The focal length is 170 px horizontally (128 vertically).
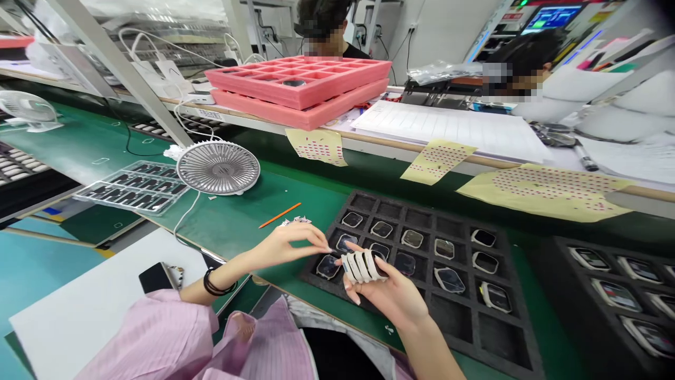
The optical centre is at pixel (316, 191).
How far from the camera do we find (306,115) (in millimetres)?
304

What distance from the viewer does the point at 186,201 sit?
1.649 feet

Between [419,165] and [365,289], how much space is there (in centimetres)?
29.7

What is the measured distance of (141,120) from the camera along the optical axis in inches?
34.44

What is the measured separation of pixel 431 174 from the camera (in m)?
0.324

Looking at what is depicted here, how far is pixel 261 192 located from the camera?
0.522 metres

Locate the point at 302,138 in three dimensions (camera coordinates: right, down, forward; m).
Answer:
(-0.032, -0.163, 0.389)

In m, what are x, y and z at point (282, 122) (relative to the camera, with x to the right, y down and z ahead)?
(-0.070, -0.189, 0.347)

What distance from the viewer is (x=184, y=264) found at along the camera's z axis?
22.45 inches

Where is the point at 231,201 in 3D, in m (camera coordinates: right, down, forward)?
(-0.250, 0.041, 0.495)

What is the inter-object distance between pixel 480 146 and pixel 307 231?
1.085ft

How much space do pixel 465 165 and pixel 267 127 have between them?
0.412 m

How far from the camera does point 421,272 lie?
323mm

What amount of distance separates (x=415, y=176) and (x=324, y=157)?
0.208 m

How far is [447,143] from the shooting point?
263 mm

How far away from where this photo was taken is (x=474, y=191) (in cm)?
32.2

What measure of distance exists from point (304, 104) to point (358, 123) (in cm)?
11.3
